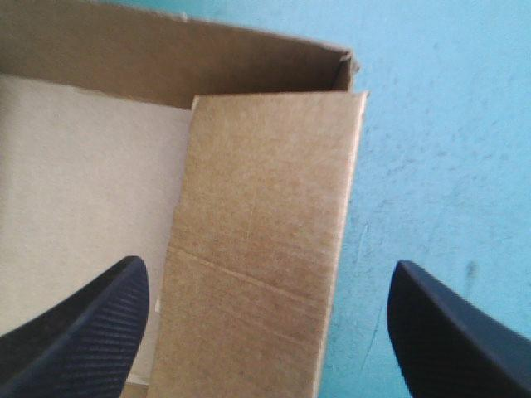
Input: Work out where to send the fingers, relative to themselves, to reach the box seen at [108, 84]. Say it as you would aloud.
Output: left: ten centimetres, up: four centimetres, forward: fifteen centimetres
